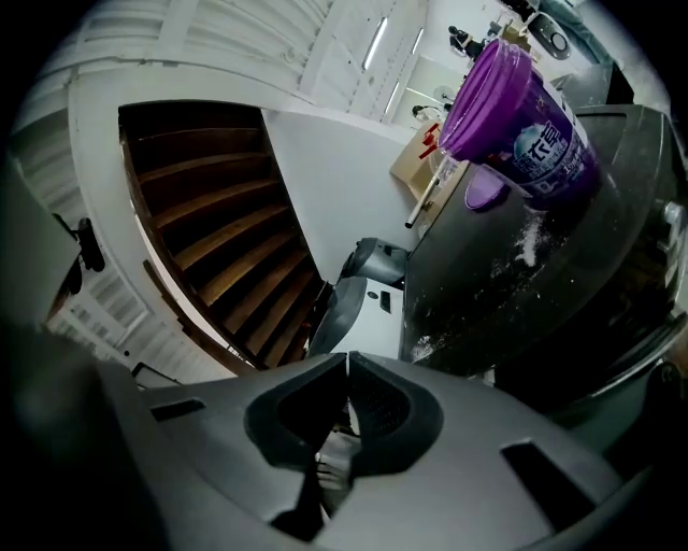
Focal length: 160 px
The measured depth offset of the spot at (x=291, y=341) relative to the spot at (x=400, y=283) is 0.41 m.
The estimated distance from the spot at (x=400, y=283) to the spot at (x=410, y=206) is 0.74 m.
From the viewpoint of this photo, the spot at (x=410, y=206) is 1.37 m away.
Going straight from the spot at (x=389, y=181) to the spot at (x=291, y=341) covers 1.81 m.
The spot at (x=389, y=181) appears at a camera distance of 1.30 m.
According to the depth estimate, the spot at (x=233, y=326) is 1.01 m from the camera.
